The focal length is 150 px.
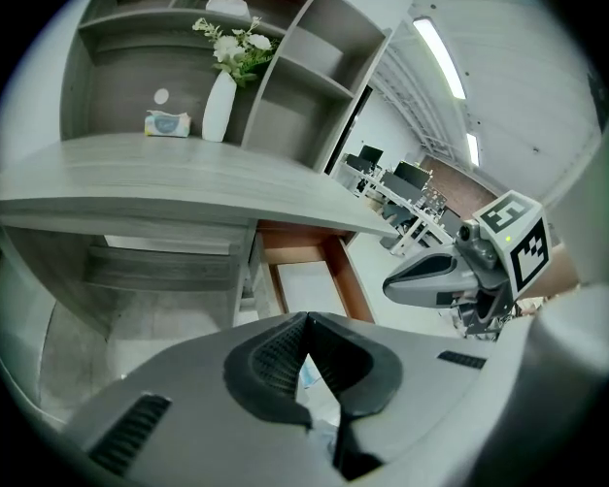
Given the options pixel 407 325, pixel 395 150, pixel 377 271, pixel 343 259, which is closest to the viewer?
pixel 343 259

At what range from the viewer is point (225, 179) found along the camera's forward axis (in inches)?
6.38

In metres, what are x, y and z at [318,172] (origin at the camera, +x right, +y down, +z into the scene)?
(0.045, -0.242, 0.465)

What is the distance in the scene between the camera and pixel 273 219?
15.3 centimetres

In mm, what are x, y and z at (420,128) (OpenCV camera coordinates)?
(3046, -3071, 2658)

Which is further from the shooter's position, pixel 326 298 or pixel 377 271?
pixel 377 271

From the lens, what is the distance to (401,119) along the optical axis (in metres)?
2.630

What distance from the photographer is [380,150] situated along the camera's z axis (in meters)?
2.307

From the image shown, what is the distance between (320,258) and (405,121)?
4738 mm

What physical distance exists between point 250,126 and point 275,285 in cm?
38.3

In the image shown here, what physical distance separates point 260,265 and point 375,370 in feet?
0.592

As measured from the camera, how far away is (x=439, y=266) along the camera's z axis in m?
0.145

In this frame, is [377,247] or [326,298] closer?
[326,298]

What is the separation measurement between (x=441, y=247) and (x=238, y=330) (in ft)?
0.752

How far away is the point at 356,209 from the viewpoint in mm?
290

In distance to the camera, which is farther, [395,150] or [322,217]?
[395,150]

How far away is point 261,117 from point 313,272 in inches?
19.31

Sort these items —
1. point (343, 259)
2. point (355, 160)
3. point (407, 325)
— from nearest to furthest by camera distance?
point (343, 259)
point (407, 325)
point (355, 160)

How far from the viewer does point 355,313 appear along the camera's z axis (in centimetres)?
26.8

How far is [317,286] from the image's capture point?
0.273 m

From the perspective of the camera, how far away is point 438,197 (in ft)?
5.314

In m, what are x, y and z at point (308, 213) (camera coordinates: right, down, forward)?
(0.005, -0.036, 0.174)

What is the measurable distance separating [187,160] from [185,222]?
101 mm
